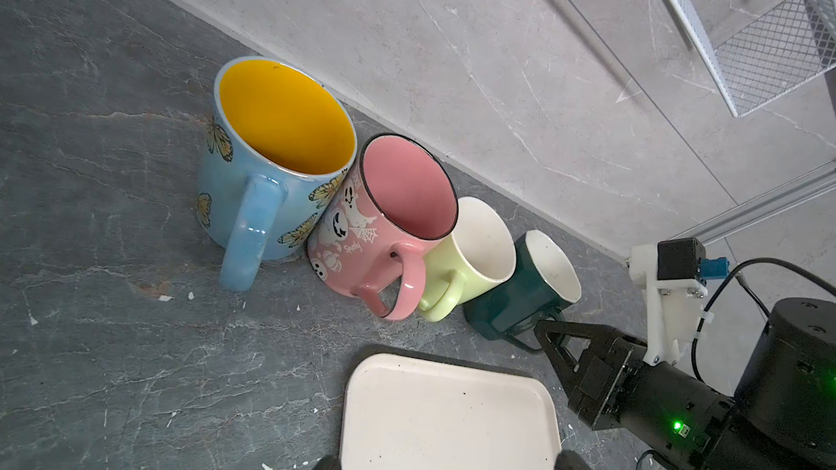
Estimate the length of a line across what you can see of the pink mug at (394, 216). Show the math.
Actual size ≈ 13.3 cm
Edges: (348, 295), (431, 155)
Size in the image = √((431 − 348)² + (295 − 155)²) = 163 px
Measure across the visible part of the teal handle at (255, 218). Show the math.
Actual size ≈ 7.0 cm
Edges: (229, 288), (270, 179)
Size in the image = √((270 − 229)² + (288 − 179)²) = 116 px
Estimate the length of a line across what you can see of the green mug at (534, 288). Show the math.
Actual size ≈ 11.9 cm
Edges: (492, 339), (564, 253)
Size in the image = √((564 − 492)² + (339 − 253)²) = 112 px
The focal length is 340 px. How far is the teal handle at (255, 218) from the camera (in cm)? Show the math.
Depth = focal length × actual size / size in the image = 340 × 7.0 / 116 = 20.5 cm
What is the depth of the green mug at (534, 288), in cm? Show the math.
Depth = focal length × actual size / size in the image = 340 × 11.9 / 112 = 36.1 cm
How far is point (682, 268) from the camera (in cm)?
25.3
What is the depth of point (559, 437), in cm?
41.0
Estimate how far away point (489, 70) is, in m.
0.43
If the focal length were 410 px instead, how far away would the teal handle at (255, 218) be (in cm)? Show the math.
Depth = focal length × actual size / size in the image = 410 × 7.0 / 116 = 24.7 cm
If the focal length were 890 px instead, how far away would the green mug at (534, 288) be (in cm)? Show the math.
Depth = focal length × actual size / size in the image = 890 × 11.9 / 112 = 94.6 cm
